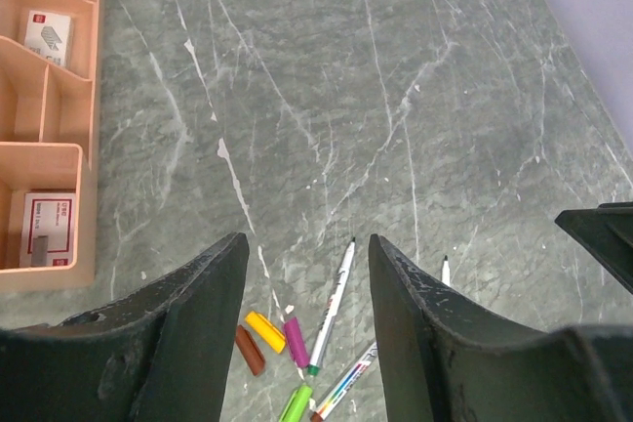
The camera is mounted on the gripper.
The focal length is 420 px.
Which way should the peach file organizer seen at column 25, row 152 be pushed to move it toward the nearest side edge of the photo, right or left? Left
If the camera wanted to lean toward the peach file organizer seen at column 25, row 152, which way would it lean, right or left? Left
